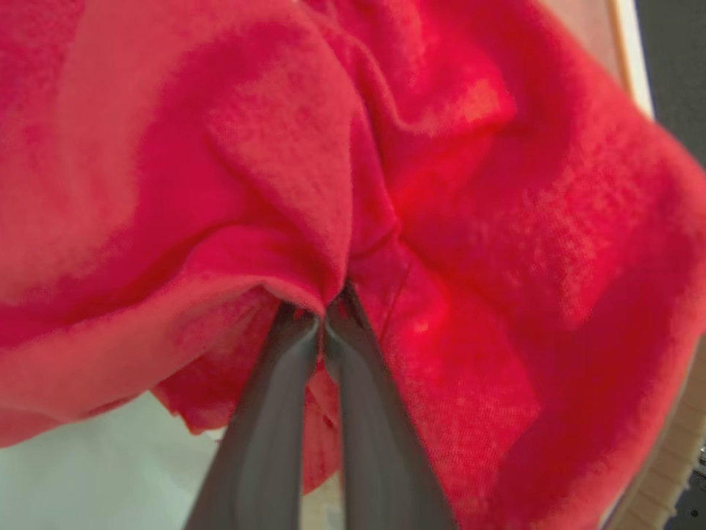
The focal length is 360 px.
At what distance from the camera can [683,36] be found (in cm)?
22.1

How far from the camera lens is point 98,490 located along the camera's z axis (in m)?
0.109

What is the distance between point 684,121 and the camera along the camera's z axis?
0.834ft

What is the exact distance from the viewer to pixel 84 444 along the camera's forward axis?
0.107m

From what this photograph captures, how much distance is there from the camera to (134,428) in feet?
0.380

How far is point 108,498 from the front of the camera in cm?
11.1
